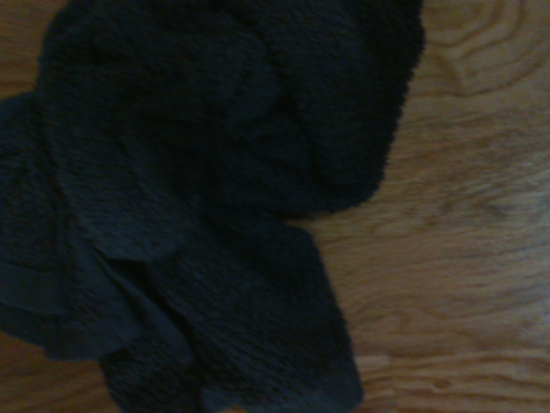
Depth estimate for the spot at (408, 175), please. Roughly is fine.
233 millimeters
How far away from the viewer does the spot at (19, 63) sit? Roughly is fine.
267 millimeters
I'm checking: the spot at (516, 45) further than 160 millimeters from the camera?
Yep
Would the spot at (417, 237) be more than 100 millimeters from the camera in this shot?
Yep
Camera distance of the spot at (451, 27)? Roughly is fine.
241 millimeters
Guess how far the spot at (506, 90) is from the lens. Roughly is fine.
234 millimeters
